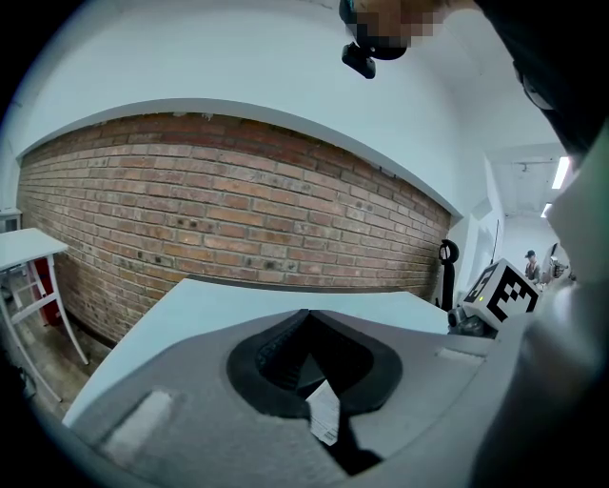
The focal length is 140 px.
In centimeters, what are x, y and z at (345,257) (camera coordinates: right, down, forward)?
(19.9, 8.6, 70.2)

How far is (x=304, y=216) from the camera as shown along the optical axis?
2.008 ft

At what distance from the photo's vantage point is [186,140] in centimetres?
41.8

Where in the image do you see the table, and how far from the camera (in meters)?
(238, 295), 0.456 meters

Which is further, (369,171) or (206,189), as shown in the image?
(369,171)

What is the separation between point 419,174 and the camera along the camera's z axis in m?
0.62

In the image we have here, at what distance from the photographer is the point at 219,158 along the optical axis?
1.562 ft

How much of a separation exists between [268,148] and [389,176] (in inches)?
26.08

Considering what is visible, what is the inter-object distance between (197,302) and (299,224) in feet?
1.54

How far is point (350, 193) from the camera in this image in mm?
661

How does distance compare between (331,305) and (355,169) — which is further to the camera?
(355,169)

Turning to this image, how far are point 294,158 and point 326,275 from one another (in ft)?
1.82

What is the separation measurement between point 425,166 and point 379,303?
801 millimetres

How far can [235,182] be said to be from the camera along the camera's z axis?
20.13 inches

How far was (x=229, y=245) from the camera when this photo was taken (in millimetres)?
539

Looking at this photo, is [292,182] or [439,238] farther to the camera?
[439,238]

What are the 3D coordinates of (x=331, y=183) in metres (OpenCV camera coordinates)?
(0.116, -0.262, 0.626)

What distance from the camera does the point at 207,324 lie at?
28.8cm
